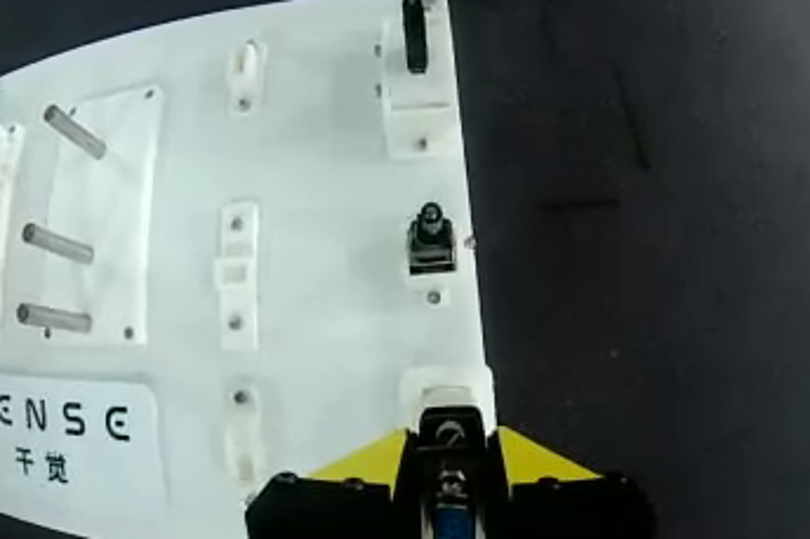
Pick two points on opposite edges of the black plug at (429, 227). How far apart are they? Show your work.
Real span ≈ 2.4 cm
Edges: (428, 203), (432, 271)
Span in pixels = √((432 - 428)² + (271 - 203)²) = 68 px
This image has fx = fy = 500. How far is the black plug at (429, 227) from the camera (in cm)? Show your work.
Depth = focal length · real span / span in pixels = 500 · 2.4 / 68 = 17.6 cm
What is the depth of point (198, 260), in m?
0.18
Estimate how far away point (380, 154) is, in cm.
19.9
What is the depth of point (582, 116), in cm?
22.2
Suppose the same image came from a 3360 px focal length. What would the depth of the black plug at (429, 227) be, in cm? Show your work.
Depth = focal length · real span / span in pixels = 3360 · 2.4 / 68 = 118.6 cm
